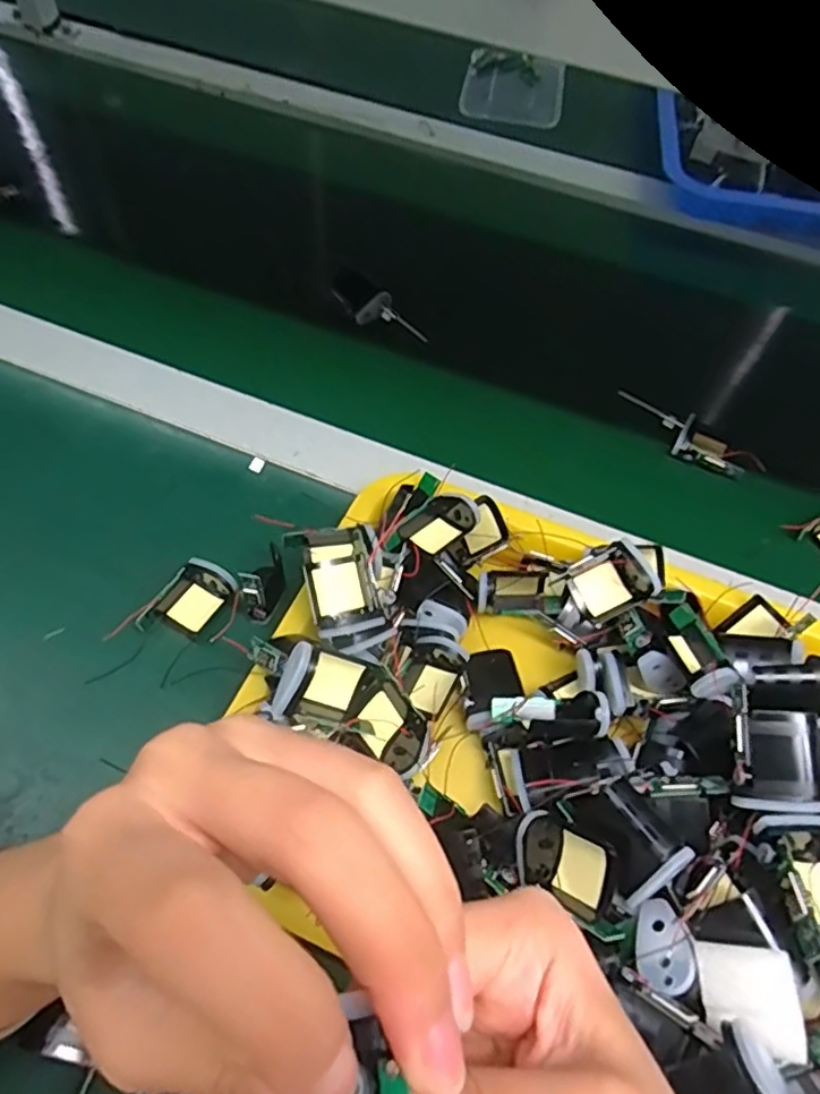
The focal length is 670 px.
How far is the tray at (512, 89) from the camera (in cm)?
78.0
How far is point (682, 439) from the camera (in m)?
0.497
